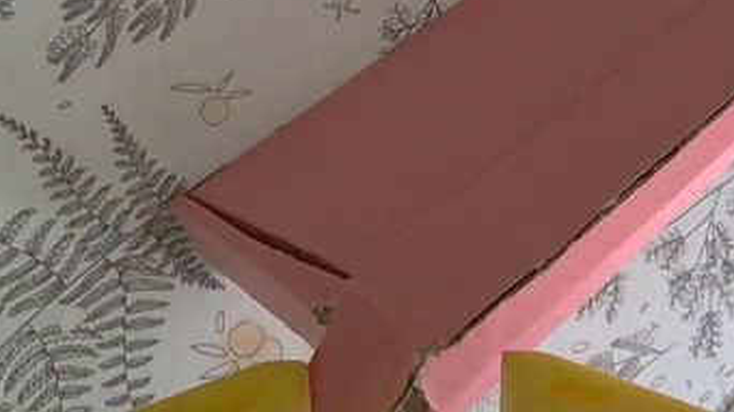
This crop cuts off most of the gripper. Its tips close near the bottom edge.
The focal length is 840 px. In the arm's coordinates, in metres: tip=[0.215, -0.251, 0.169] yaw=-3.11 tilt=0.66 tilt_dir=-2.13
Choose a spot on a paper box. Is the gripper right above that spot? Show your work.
Paper box: at (437, 214)
Where the gripper would land: (379, 381)
Offset right in the image ~ 0.019 m
Offset up in the image ~ 0.018 m
Image right, in the arm's axes = (cos(yaw), sin(yaw)) = (cos(-3.11), sin(-3.11)) = (-1.000, -0.032)
Image up, in the arm's axes = (-sin(yaw), cos(yaw)) = (0.032, -1.000)
Move = offset right * image right + offset up * image up = 0.019 * (-1.000, -0.032) + 0.018 * (0.032, -1.000) = (-0.018, -0.019) m
Target = tip + move = (0.215, -0.251) + (-0.018, -0.019) = (0.197, -0.270) m
Length of the move = sqrt((-0.018)**2 + (-0.019)**2) = 0.026 m
Lined up (within 0.02 m)? 0.026 >= 0.02, so no
